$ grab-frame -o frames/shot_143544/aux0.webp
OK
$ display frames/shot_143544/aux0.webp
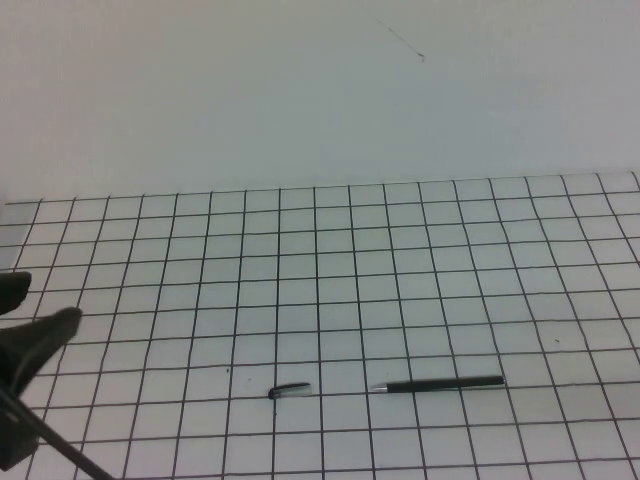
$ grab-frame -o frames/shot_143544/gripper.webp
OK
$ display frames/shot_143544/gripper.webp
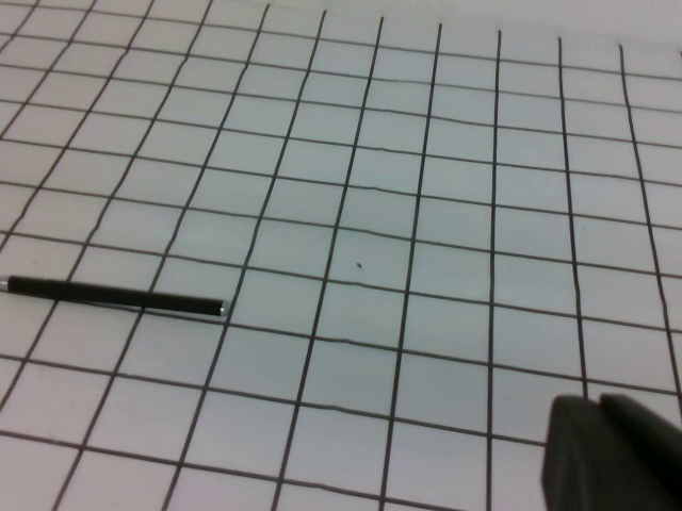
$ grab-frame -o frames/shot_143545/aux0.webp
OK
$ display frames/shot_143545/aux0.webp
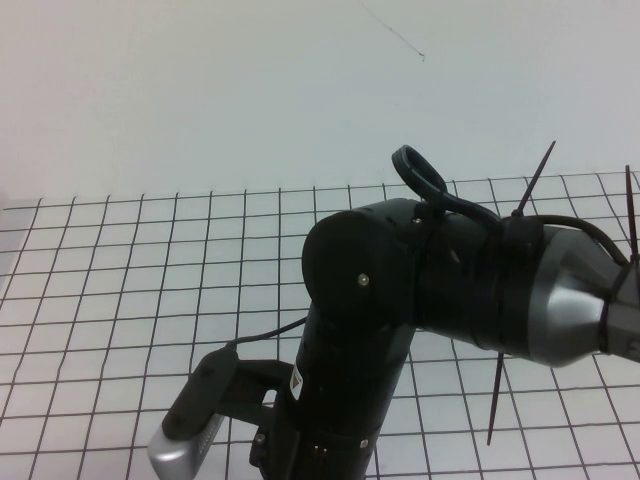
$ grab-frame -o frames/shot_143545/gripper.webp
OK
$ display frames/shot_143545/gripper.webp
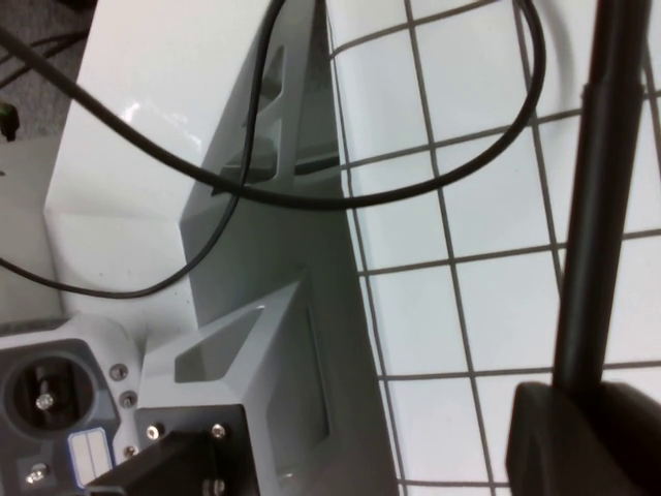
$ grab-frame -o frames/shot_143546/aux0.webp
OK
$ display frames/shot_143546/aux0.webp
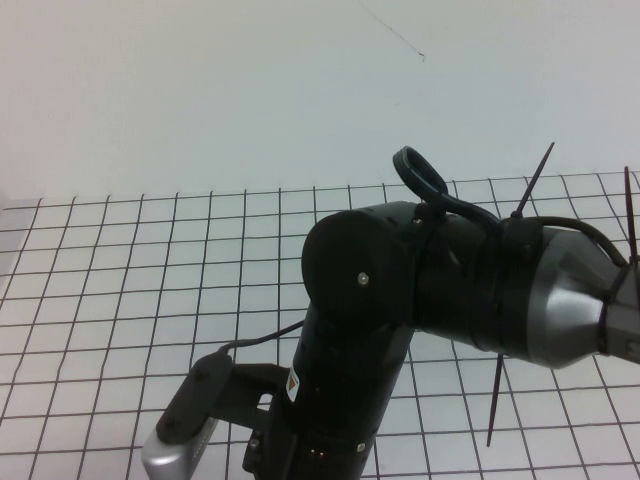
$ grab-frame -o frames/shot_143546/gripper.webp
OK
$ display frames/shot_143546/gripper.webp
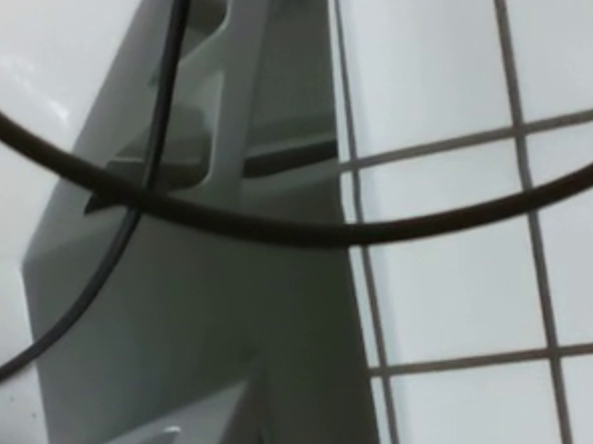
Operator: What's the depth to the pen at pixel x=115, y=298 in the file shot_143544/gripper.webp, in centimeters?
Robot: 40 cm
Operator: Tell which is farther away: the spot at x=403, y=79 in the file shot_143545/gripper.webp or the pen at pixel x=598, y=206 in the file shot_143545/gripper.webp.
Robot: the spot at x=403, y=79 in the file shot_143545/gripper.webp
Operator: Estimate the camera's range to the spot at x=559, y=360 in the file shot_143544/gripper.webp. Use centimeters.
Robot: 40 cm
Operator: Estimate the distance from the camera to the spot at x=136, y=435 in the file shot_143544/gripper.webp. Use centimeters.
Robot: 35 cm
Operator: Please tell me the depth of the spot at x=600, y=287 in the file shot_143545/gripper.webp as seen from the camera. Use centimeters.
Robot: 10 cm
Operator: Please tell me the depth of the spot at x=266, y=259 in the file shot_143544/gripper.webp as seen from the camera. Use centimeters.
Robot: 44 cm
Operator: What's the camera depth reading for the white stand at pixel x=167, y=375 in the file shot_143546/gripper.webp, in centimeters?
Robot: 52 cm
